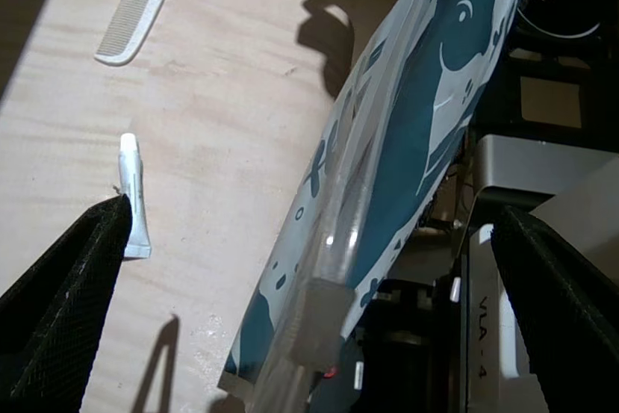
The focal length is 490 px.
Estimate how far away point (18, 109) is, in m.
0.29
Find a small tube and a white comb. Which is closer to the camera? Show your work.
Small tube: at (132, 169), depth ~ 27.1 cm
White comb: at (125, 39), depth ~ 31.1 cm
Compare the depths: 27.1 < 31.1
Answer: small tube
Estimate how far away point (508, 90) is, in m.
0.46
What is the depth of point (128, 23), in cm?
31.6
